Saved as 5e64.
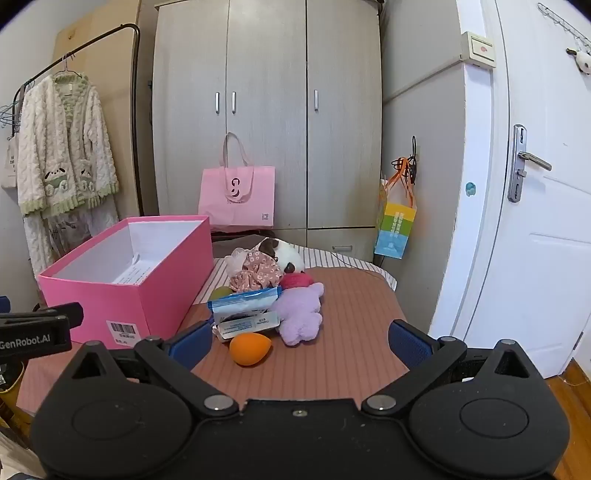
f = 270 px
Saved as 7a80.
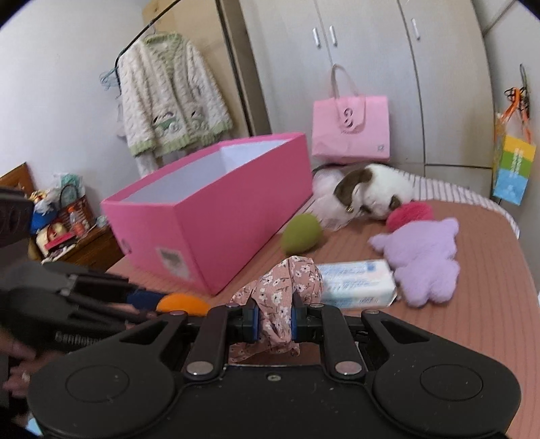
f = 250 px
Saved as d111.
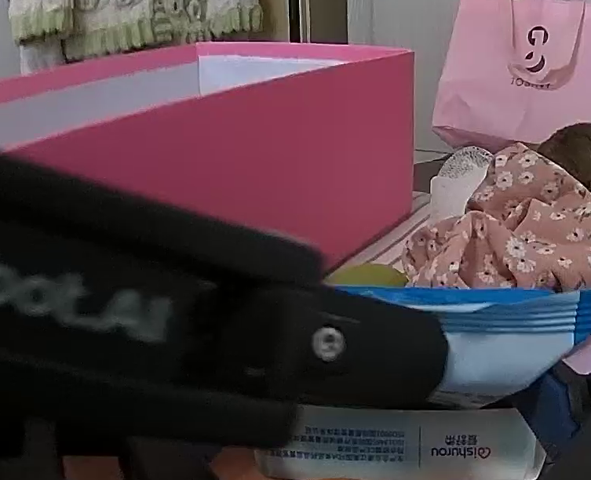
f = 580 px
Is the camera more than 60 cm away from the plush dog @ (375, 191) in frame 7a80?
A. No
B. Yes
A. No
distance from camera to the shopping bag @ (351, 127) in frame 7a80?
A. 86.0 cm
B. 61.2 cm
A. 86.0 cm
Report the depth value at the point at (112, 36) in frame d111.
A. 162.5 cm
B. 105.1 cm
B. 105.1 cm
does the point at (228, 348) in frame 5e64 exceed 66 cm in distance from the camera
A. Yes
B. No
B. No
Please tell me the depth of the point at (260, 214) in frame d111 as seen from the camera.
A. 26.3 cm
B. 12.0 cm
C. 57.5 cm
A. 26.3 cm
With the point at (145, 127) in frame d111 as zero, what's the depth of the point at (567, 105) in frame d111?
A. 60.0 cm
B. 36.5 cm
A. 60.0 cm
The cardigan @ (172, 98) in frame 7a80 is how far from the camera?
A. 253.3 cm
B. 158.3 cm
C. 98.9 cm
C. 98.9 cm
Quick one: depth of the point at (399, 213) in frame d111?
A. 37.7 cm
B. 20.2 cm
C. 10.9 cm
A. 37.7 cm
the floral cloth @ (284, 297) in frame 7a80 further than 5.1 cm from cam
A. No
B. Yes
B. Yes
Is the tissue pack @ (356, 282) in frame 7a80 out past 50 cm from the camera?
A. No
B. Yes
A. No
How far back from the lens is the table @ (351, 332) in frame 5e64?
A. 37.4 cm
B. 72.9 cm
A. 37.4 cm
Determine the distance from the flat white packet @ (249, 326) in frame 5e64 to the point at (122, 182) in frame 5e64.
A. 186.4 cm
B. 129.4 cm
B. 129.4 cm
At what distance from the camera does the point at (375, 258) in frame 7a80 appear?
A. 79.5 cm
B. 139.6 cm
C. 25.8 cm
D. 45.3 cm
C. 25.8 cm
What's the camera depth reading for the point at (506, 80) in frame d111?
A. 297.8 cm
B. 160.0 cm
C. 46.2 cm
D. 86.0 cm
D. 86.0 cm
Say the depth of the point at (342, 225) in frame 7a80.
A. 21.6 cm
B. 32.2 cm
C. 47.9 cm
B. 32.2 cm
